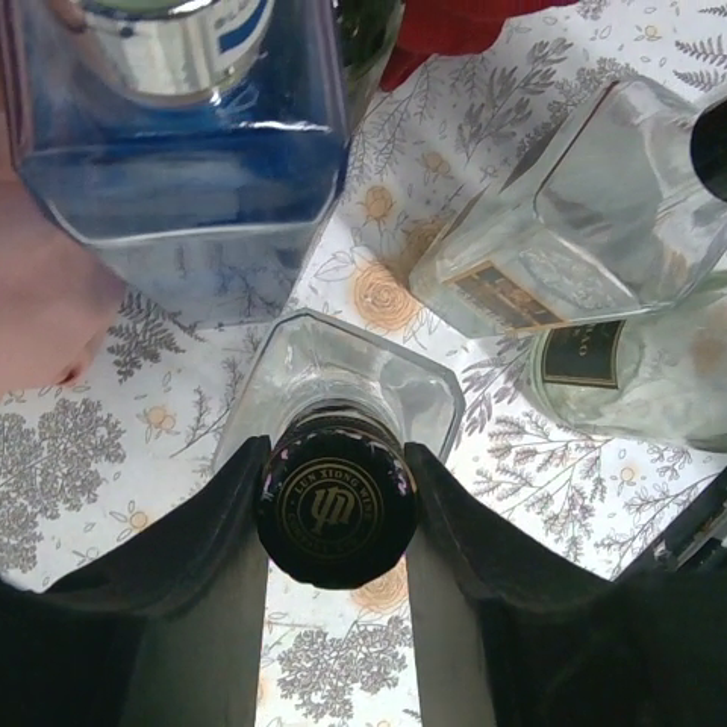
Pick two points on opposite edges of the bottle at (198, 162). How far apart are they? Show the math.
Actual size ≈ 5.8 cm
Edges: (14, 162), (346, 162)
Apparent size = 346 - 14 = 332 px
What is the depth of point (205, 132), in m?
0.109
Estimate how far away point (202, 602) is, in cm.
7.4
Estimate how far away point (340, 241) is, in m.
0.395
